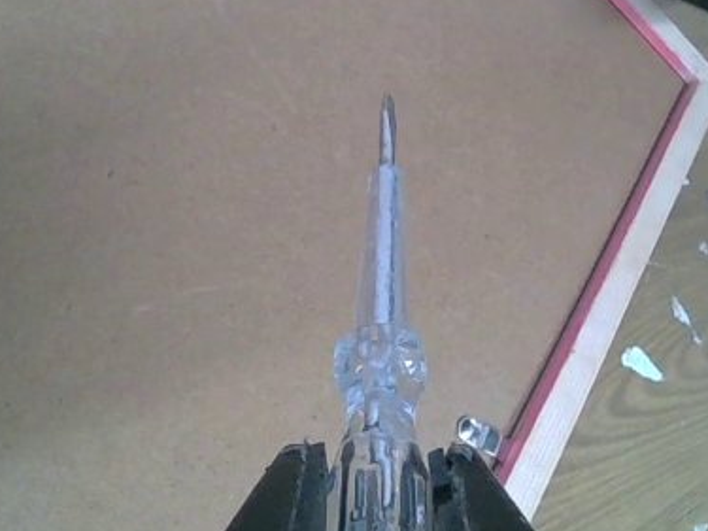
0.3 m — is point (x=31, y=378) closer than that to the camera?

Yes.

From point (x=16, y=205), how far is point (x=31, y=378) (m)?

0.046 m.

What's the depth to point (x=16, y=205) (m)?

0.197 m.

